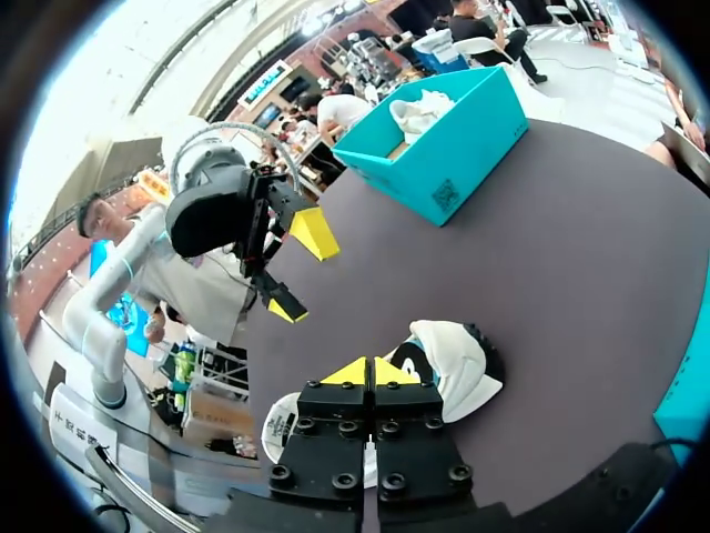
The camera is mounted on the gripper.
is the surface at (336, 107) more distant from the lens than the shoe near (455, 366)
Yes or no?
yes
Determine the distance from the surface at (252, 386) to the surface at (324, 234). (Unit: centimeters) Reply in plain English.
The surface at (324, 234) lies at a distance from the surface at (252, 386) of about 59.4cm.
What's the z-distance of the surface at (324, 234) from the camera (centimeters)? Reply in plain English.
The depth of the surface at (324, 234) is 16.4cm.
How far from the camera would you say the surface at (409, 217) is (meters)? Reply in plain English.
Relative to the camera, the surface at (409, 217) sits at a depth of 0.434m.
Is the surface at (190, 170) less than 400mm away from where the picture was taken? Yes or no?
yes
